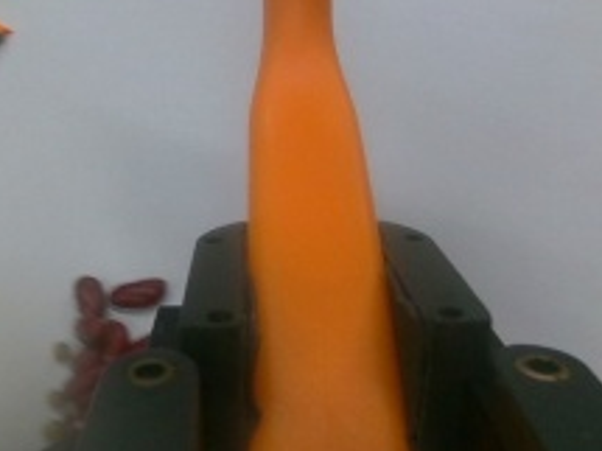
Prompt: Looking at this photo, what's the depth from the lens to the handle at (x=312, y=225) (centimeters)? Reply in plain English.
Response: The camera sees the handle at (x=312, y=225) at a depth of 9.0 cm.

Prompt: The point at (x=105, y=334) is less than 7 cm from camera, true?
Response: nope

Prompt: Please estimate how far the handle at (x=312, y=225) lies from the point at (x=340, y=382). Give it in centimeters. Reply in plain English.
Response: A straight line from the handle at (x=312, y=225) to the point at (x=340, y=382) would be 2.3 cm long.

